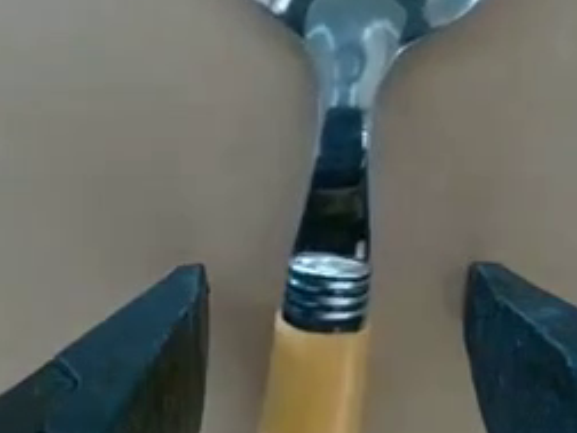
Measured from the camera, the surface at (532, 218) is 0.11m away.
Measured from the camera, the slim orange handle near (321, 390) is 0.11m away.
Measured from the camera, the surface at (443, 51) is 0.10m away.
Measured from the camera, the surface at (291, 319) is 0.11m away.
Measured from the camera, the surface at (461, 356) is 0.12m away.
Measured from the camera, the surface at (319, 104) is 0.11m away.
